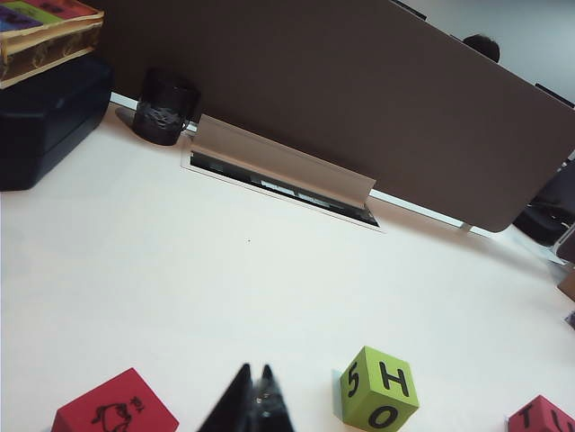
Suppose the drawing got nudged directly away from the green block @ column 378, row 390. Would it move to the left or right in the image?
left
If a lamp at the camera lit two equally pale objects, which would get less light, the drawing or the green block @ column 378, row 390?
the green block
Which statement about distance from the camera is false: the drawing is nearer or the green block @ column 378, row 390 is nearer?
the green block is nearer
Suppose the drawing is pushed on its right side, camera view. Does it slide toward the green block @ column 378, row 390?
no
